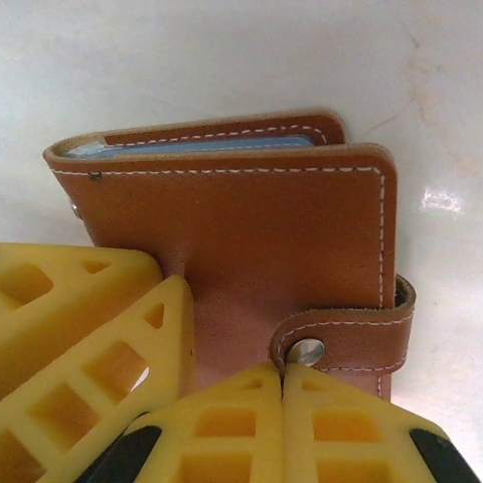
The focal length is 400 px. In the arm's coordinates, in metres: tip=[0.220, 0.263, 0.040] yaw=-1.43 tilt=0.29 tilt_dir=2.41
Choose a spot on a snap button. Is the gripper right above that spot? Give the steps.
Snap button: at (308, 350)
Spot straight below the gripper: (306, 298)
Gap right in the image ≈ 0.004 m
Gap up in the image ≈ 0.008 m, after correcting for the viewing angle (in raw pixels, the point is below the landing spot)
Image right, in the arm's axes = (cos(yaw), sin(yaw)) = (cos(-1.43), sin(-1.43)) = (0.140, -0.990)
Image up, in the arm's axes = (-sin(yaw), cos(yaw)) = (0.990, 0.140)
Move = gap right · image right + gap up · image up = 0.004 · (0.140, -0.990) + 0.008 · (0.990, 0.140) = (0.008, -0.003) m
New position = tip + move = (0.220, 0.263) + (0.008, -0.003) = (0.228, 0.260) m
Distance to move = √(0.008² + (-0.003)²) = 0.009 m
Lined up (within 0.02 m)? 0.009 < 0.02, so yes
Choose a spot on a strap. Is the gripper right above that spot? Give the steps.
Strap: at (361, 333)
Spot straight below the gripper: (306, 298)
Gap right in the image ≈ 0.016 m
Gap up in the image ≈ 0.013 m, after correcting for the viewing angle (in raw pixels, the point is below the landing spot)
Image right, in the arm's axes = (cos(yaw), sin(yaw)) = (cos(-1.43), sin(-1.43)) = (0.140, -0.990)
Image up, in the arm's axes = (-sin(yaw), cos(yaw)) = (0.990, 0.140)
Move = gap right · image right + gap up · image up = 0.016 · (0.140, -0.990) + 0.013 · (0.990, 0.140) = (0.015, -0.014) m
New position = tip + move = (0.220, 0.263) + (0.015, -0.014) = (0.235, 0.249) m
Distance to move = √(0.015² + (-0.014)²) = 0.021 m
Lined up (within 0.02 m)? 0.021 ≥ 0.02, so no
